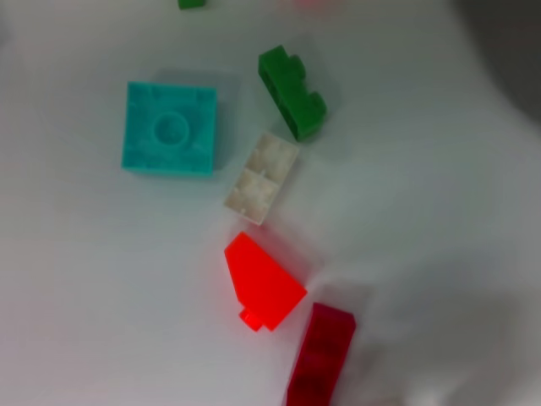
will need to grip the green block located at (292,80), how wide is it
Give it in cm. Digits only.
1.4
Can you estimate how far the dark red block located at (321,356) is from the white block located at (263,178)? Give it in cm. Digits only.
6.6
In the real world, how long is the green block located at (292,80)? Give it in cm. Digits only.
3.4
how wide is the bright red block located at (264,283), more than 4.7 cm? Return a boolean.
False
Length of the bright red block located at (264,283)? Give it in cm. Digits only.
2.9
